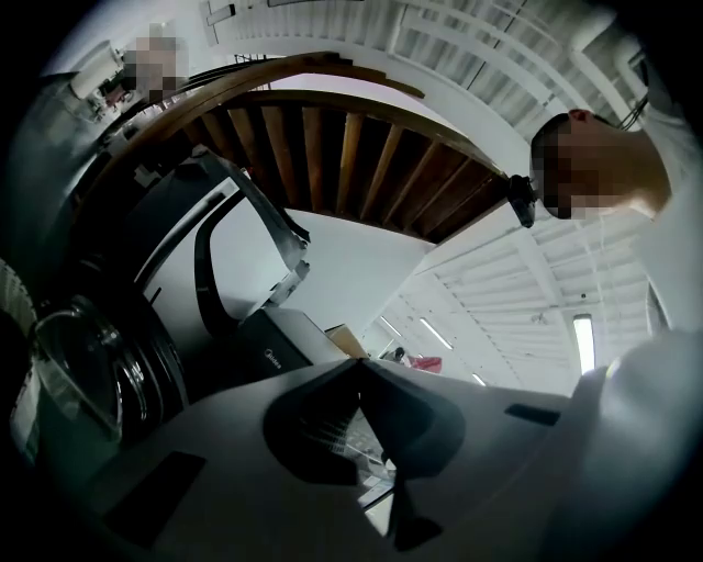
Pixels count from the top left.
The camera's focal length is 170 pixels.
Q: How much distance separates the camera from pixel (472, 250)?
A: 144 cm
Q: please estimate depth for pixel (433, 332)
A: 370 cm
Q: Estimate, in the real 3D scene, the distance from pixel (334, 268) to pixel (431, 191).
A: 116 cm
Q: Tell me if pixel (277, 248) is beyond 30 cm from the camera. True or false?
A: true
Q: Taking pixel (266, 295) as the reference, how far behind it is pixel (334, 268) in depth?
A: 105 cm
Q: What is the distance between the camera and pixel (472, 210)?
A: 126 cm
